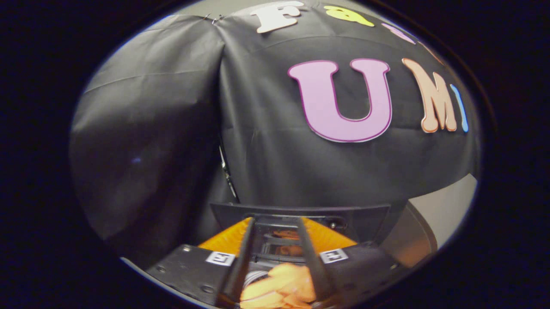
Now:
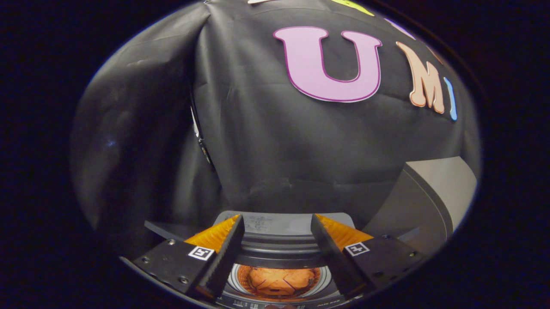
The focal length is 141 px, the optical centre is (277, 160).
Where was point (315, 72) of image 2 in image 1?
[329, 113]
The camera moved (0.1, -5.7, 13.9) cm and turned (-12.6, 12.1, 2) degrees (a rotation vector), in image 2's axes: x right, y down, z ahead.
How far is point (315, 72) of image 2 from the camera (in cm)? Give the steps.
Match in image 1: (329, 113)
Lens distortion: too large to triangulate
Estimated depth ≈ 20.8 cm
